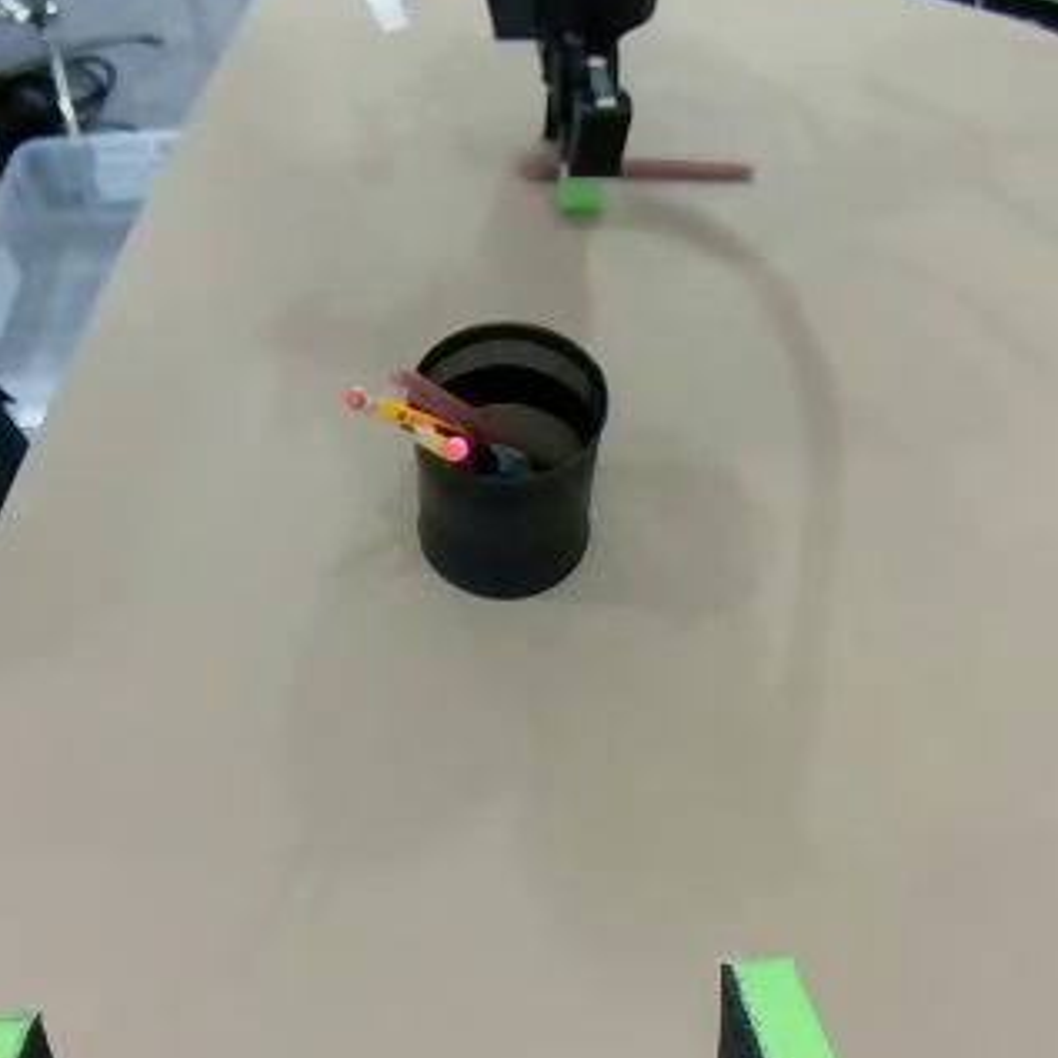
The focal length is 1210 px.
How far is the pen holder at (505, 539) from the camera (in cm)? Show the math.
Actual size: about 12.3 cm
Edges: (506, 599), (516, 325)
Size in the image = sqrt((516 - 506)^2 + (599 - 325)^2) = 274 px
Distance = focal length * actual size / size in the image = 1210 * 12.3 / 274 = 54.3 cm
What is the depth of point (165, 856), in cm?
51.9
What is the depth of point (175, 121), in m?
2.098
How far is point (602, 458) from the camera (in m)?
0.584
